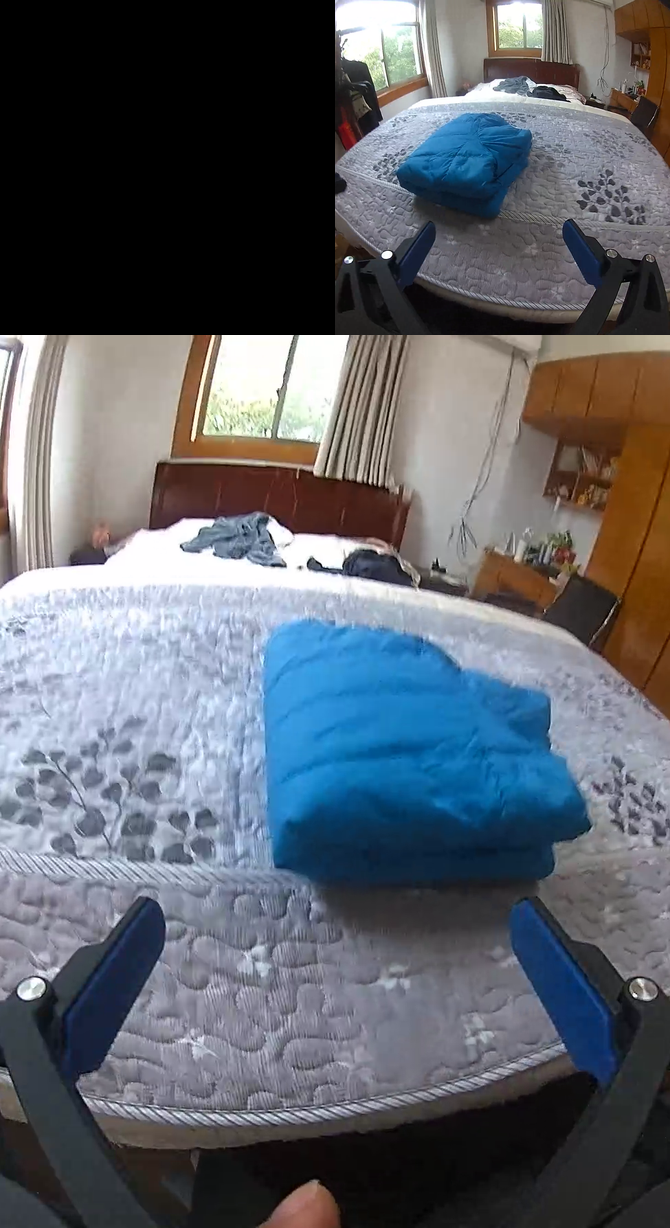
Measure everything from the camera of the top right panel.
Input: The wooden headboard @ (532, 69) and the bed @ (589, 160): distance?
Output: 287.4 cm.
Input: the bed @ (589, 160) further from lens than the wooden headboard @ (532, 69)
Reply YES or NO.
Output: NO.
Input: Estimate the camera's range to the point at (468, 195).
Output: 22.9 cm.
Input: I need to know which is nearer the camera, the point at (489, 261) or the point at (620, 188).
Output: The point at (489, 261).
Input: For this image, determine the depth of the point at (392, 201).
Output: 28.0 cm.
Input: Find the depth of the point at (603, 149).
Output: 45.6 cm.
Input: Is the point at (407, 244) nearer than 19 cm to the camera or not? Reply YES or NO.
Output: YES.
Input: What's the range from the camera to the point at (517, 56)?
Output: 256.2 cm.
